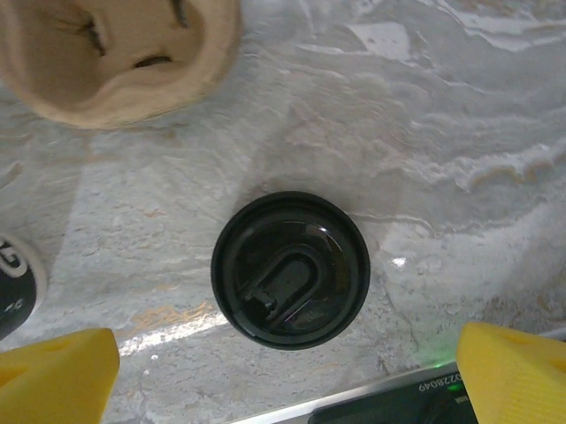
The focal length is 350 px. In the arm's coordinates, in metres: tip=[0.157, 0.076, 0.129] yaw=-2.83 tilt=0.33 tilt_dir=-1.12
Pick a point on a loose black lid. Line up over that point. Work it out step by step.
Loose black lid: pixel (289, 269)
Spot straight below the gripper: (295, 261)
Offset right in the picture ~ -0.002 m
Offset up in the picture ~ -0.004 m
Picture right, in the arm's axes = (cos(yaw), sin(yaw)) = (cos(-2.83), sin(-2.83)) = (-0.952, -0.307)
Picture up, in the arm's axes = (-sin(yaw), cos(yaw)) = (0.307, -0.952)
Move = offset right * picture right + offset up * picture up = -0.002 * (-0.952, -0.307) + (-0.004) * (0.307, -0.952) = (0.001, 0.004) m
New position = tip + move = (0.157, 0.076) + (0.001, 0.004) = (0.158, 0.080) m
Length of the move = sqrt(0.001**2 + 0.004**2) = 0.004 m
Lined up before the move (within 0.02 m)? 0.004 < 0.02, so yes
